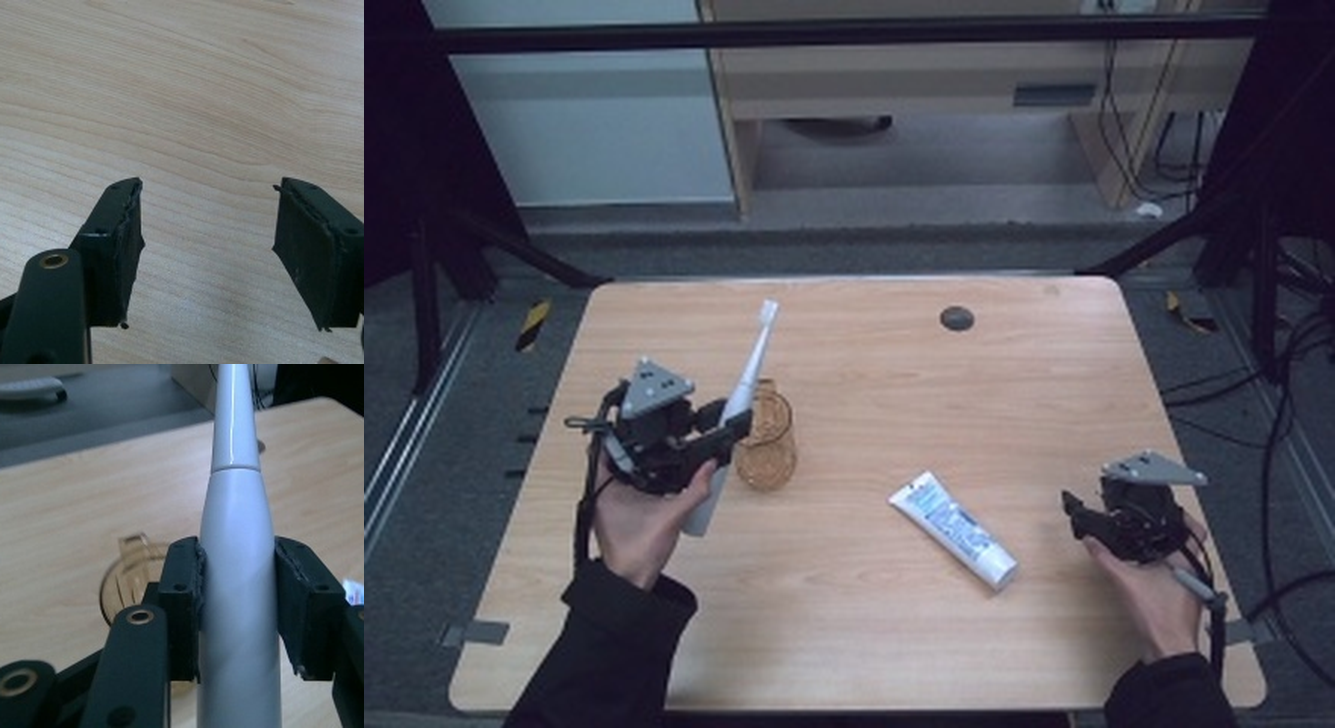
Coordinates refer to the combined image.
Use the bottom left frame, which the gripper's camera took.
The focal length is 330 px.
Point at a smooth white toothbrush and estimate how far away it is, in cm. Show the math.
Location: (237, 592)
Endpoints: (201, 546), (274, 546)
Size in the image = 274 - 201 = 73 px
Actual size: about 2.1 cm
Depth = focal length * actual size / size in the image = 330 * 2.1 / 73 = 9.5 cm
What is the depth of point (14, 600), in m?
0.305
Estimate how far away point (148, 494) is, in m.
0.413
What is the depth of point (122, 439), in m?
1.463
